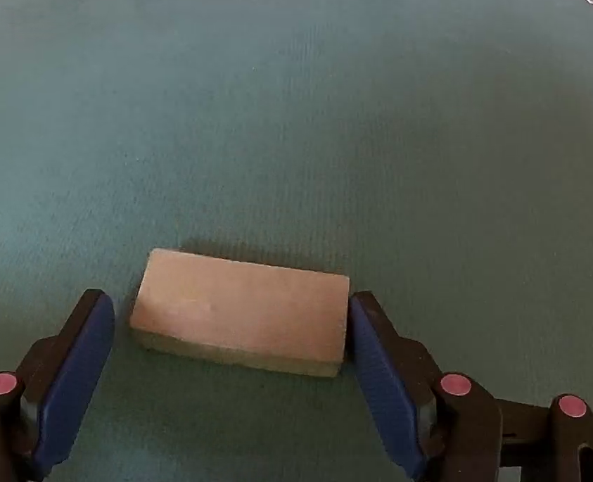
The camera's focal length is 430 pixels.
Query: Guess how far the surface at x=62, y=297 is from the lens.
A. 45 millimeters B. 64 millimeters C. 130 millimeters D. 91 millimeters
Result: C
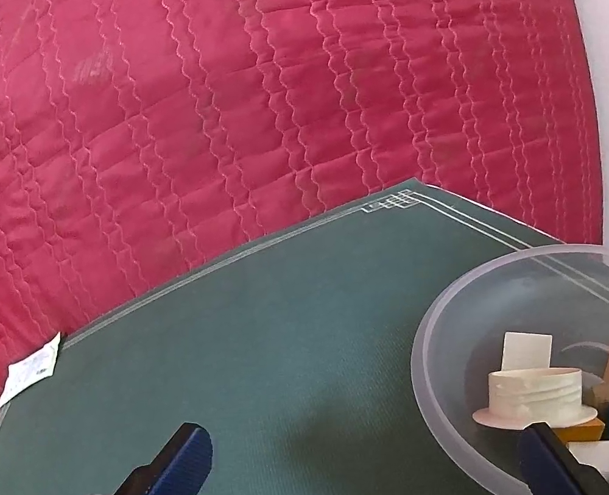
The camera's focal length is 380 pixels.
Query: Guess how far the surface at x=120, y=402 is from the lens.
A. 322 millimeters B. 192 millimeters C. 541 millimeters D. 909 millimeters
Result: A
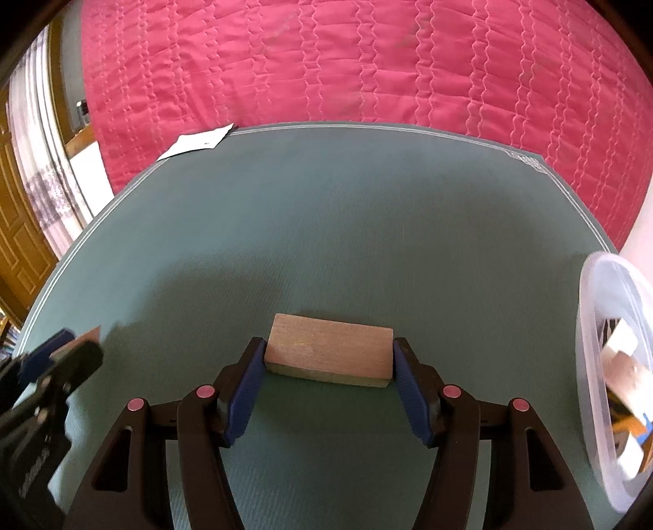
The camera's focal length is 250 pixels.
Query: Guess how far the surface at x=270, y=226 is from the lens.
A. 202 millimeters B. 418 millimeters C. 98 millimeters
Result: A
